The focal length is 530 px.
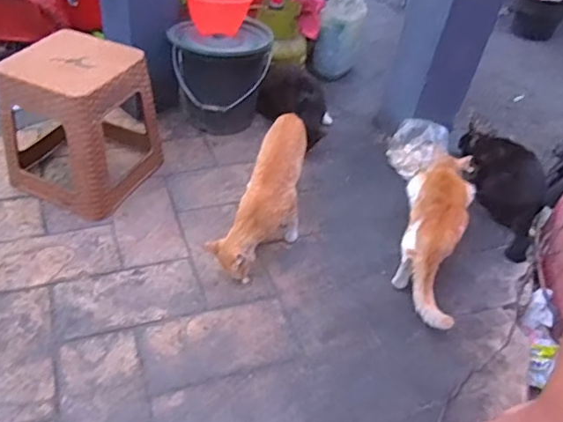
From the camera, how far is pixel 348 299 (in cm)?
134.4

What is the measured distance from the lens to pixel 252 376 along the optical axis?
1132 mm

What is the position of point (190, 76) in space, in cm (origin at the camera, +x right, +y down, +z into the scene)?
(-31.1, -46.1, 177.9)

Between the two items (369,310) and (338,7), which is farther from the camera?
(338,7)

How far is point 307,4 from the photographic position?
80.66 inches

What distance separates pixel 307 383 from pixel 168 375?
0.298m

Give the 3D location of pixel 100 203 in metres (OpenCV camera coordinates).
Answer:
(-0.513, -0.023, 1.452)

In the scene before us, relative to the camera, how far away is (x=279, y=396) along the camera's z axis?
1.105 m

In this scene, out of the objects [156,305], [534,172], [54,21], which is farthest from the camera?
[54,21]

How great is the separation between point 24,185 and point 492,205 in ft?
4.585

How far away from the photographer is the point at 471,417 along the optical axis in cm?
114.0

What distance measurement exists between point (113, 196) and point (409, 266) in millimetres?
832

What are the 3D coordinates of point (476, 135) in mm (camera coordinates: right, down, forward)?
(646, -253, 1835)

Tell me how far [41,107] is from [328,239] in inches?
33.43

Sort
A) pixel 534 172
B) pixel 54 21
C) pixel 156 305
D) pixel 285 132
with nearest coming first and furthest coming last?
pixel 156 305, pixel 285 132, pixel 534 172, pixel 54 21

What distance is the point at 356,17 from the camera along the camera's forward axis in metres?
2.119

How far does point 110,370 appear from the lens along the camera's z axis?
1099 millimetres

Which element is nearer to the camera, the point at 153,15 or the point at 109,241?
the point at 109,241

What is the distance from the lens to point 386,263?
1441 millimetres

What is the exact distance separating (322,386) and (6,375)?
0.675m

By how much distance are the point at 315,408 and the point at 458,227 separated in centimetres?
56.0

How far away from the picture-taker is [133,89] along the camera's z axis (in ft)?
4.718

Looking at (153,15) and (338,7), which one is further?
(338,7)
